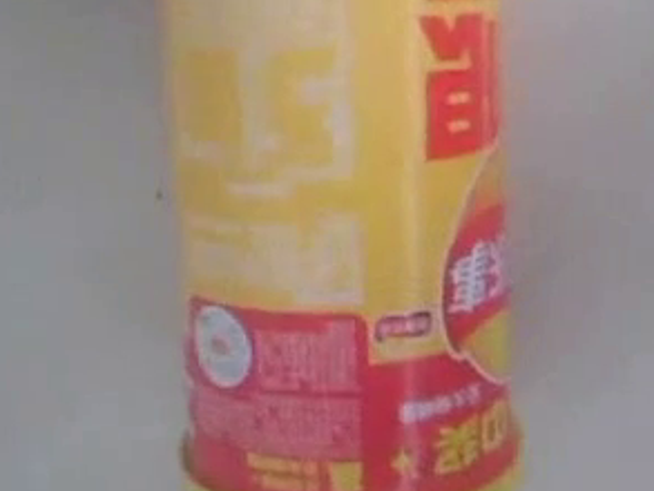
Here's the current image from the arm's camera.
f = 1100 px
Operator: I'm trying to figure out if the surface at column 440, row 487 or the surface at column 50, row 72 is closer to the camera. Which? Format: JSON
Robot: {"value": "surface at column 440, row 487"}
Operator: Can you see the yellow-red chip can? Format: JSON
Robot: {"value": true}
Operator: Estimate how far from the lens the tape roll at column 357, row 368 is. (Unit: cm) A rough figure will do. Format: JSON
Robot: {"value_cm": null}
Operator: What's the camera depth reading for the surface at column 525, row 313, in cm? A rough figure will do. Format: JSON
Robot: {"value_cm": 25}
